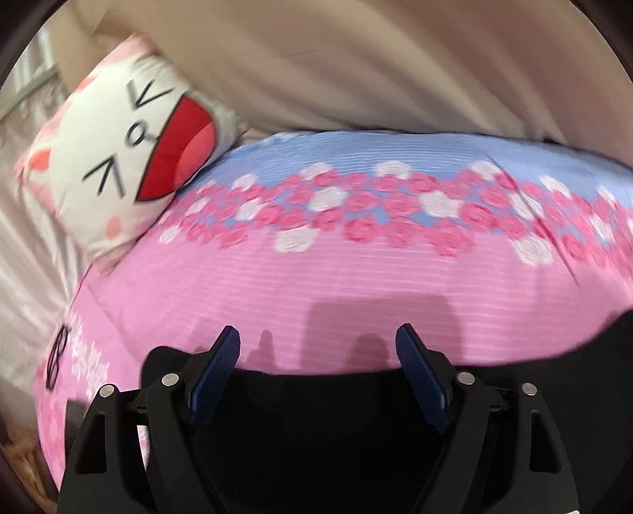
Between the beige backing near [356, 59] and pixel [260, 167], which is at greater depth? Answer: pixel [260, 167]
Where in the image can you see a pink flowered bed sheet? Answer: [316, 276]
